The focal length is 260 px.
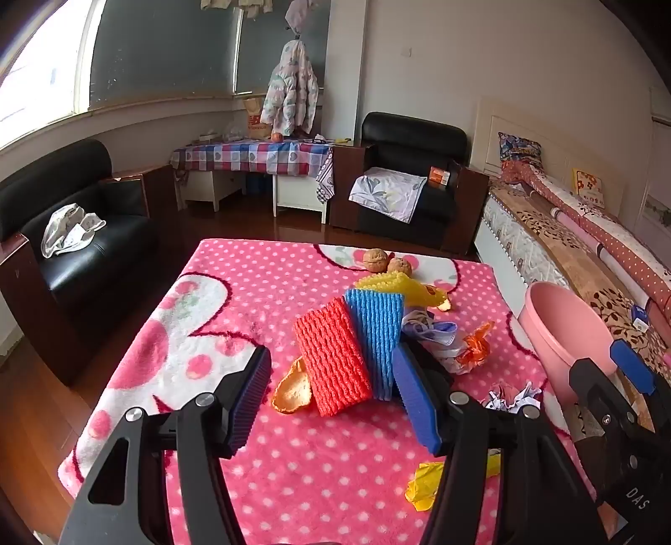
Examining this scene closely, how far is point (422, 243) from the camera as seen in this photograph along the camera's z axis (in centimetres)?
150.7

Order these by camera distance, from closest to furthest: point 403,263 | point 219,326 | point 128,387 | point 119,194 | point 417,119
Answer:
point 128,387, point 219,326, point 403,263, point 119,194, point 417,119

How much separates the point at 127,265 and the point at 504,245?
1.633 m

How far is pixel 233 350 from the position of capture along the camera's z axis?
255 mm

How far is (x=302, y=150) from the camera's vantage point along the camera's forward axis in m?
1.402

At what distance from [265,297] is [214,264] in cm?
11.9

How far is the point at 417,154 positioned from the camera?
5.300 feet

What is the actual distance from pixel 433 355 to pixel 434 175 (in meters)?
1.642

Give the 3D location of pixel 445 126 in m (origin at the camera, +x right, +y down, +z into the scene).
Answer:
(0.849, -1.196, 1.563)

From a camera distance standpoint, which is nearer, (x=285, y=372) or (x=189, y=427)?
(x=189, y=427)

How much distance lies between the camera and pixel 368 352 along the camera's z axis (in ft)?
0.662

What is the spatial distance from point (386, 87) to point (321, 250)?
6.452ft

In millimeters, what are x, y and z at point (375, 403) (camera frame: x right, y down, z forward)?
(39, 111, 221)

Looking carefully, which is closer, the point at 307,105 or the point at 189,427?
the point at 189,427

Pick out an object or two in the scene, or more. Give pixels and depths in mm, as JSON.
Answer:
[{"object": "pink dotted blanket", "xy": [235, 302], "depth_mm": 313}]

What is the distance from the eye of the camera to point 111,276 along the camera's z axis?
28.10 inches

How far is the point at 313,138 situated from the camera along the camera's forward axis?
5.503 feet

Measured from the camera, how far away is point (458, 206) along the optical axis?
1.319 meters
